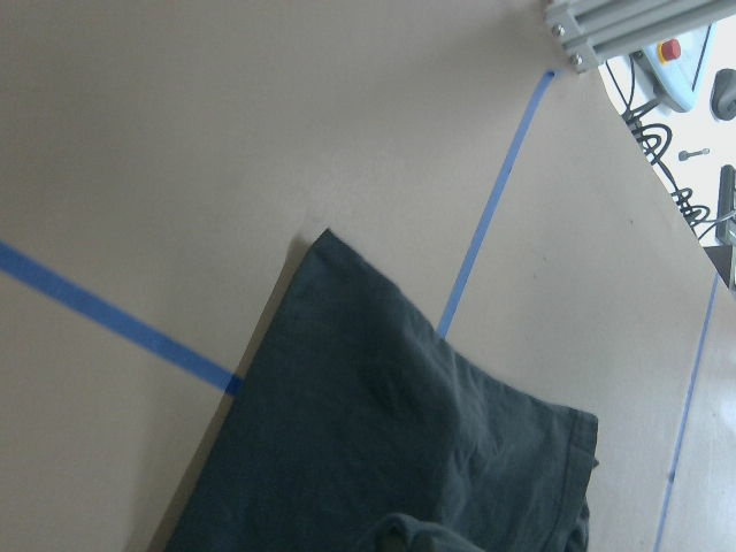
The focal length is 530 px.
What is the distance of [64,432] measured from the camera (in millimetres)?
228

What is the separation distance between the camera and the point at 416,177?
0.357 meters

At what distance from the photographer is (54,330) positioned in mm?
226

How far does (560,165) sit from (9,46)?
1.311 ft

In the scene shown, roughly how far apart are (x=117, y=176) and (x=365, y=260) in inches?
5.57

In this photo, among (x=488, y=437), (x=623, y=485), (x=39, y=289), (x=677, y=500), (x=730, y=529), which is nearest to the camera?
(x=39, y=289)

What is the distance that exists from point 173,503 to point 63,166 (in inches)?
6.37

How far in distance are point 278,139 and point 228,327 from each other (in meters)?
0.106

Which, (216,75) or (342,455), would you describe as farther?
(342,455)

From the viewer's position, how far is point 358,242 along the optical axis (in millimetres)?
327

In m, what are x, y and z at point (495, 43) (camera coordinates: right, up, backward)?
(0.098, 0.182, -0.412)

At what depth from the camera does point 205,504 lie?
26.2cm

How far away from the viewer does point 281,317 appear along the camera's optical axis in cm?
28.9

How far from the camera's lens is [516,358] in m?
0.419

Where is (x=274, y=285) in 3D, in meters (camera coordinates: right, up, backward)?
(-0.051, -0.004, -0.291)

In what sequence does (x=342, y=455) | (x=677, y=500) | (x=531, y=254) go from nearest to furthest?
(x=342, y=455), (x=531, y=254), (x=677, y=500)

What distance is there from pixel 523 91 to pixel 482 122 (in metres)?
0.063

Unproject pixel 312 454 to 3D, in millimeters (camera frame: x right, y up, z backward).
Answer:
(-31, -98, -299)

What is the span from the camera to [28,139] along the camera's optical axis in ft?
0.728

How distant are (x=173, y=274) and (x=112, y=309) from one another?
3.2 cm

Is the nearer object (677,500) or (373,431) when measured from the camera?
(373,431)

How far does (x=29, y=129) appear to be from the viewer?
0.222 metres

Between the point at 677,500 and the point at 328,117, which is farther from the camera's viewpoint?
the point at 677,500
